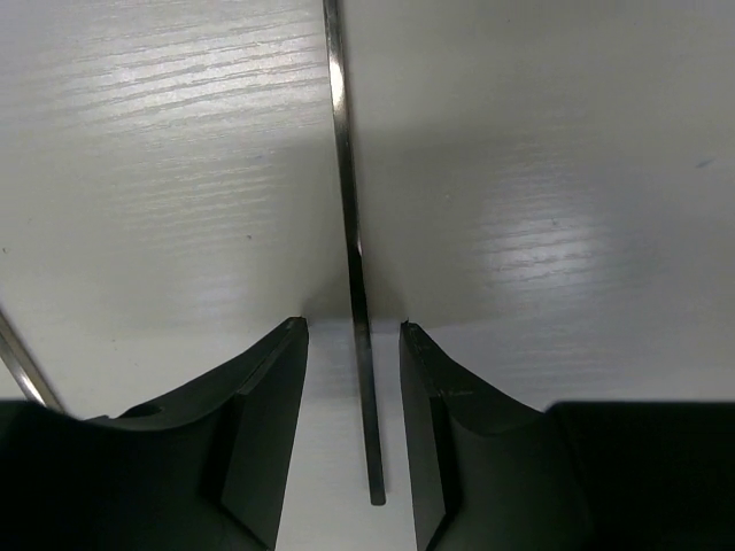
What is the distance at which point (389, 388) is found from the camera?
168mm

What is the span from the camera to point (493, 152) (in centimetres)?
12.8

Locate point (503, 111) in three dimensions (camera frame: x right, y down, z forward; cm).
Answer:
(3.7, -4.6, 12.4)

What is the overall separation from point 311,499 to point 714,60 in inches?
8.19

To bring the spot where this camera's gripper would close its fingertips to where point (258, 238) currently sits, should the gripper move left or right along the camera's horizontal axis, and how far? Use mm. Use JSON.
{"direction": "left", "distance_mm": 28}

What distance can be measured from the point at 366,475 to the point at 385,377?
53 mm

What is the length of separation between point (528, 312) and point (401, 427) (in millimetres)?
67

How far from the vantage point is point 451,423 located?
0.218ft

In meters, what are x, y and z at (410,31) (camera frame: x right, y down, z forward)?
(0.011, -0.064, 0.115)

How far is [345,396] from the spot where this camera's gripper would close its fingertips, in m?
0.03

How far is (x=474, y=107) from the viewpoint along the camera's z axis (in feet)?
0.40

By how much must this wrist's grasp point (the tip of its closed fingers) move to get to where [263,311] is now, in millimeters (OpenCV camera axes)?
(-29, -6, 4)

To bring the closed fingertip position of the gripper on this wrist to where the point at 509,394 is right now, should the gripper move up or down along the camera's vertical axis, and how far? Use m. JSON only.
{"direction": "down", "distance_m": 0.026}

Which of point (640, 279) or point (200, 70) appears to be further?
point (640, 279)

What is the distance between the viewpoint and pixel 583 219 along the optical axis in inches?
5.41

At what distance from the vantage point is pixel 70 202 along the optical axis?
13.6cm

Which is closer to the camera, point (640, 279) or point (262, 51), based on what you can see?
point (262, 51)

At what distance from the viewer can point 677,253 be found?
0.14 meters

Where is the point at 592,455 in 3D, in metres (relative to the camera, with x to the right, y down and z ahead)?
(0.016, 0.012, 0.032)

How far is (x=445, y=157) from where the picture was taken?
0.424 ft

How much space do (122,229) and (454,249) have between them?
0.10m

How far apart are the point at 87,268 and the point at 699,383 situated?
220 millimetres

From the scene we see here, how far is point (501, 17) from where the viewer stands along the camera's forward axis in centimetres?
11.3

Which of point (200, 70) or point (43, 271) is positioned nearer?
point (200, 70)

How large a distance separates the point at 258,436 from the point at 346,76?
92 millimetres
